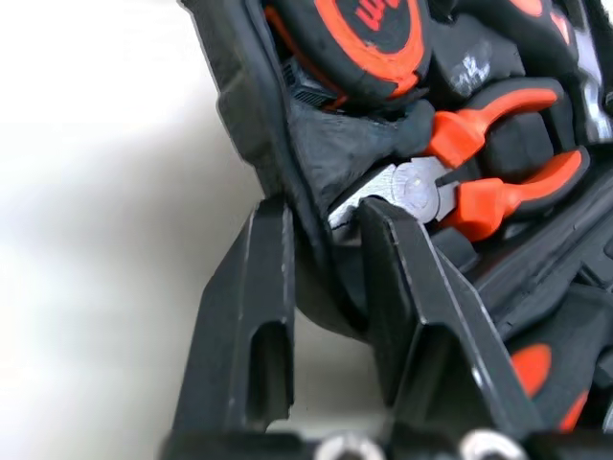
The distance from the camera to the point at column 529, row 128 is 14 centimeters.
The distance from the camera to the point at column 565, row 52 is 14 centimeters.
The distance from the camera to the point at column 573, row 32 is 15 centimeters.
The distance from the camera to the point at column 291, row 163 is 8 centimeters.
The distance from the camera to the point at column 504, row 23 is 13 centimeters.
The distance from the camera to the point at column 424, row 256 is 7 centimeters.
